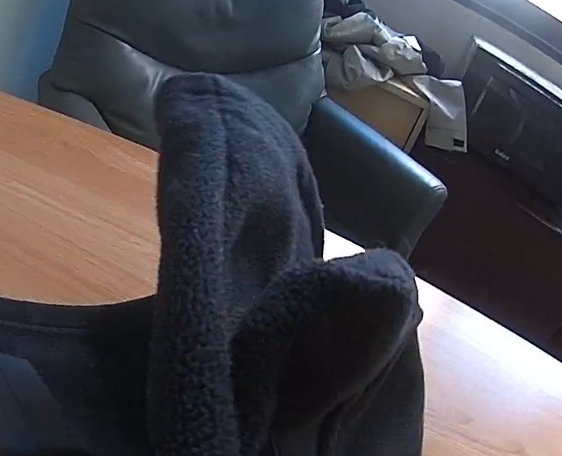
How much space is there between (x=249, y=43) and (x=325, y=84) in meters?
0.330

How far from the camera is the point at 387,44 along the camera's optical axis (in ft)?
4.244

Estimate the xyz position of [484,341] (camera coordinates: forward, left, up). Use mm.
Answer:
(521, -235, -119)

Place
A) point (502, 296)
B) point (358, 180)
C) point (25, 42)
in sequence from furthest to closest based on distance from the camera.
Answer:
point (502, 296)
point (358, 180)
point (25, 42)

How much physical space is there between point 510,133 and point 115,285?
126.3 cm

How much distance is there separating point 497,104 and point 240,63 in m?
0.742

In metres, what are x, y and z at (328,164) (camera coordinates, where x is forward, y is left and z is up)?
(1.164, -0.112, 0.151)

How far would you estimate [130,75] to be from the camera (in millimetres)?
902

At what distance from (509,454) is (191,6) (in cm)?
92.7

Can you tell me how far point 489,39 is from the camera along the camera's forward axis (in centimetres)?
151.5

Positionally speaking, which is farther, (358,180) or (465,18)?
(465,18)

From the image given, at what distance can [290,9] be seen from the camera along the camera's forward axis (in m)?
1.055

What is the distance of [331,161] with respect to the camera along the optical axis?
45.69 inches

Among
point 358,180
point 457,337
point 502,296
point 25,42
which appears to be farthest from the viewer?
point 502,296

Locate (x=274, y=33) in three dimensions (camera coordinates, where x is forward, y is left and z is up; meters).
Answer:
(1.059, 0.005, 0.439)

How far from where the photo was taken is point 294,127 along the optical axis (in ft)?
3.802

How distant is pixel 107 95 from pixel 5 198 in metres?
0.513

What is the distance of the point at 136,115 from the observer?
92.6 centimetres

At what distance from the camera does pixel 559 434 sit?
450 mm

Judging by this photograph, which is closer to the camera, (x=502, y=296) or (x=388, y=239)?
(x=388, y=239)

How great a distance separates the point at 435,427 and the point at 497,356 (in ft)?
0.498

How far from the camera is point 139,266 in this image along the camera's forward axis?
0.433 metres

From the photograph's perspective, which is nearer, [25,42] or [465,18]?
[25,42]
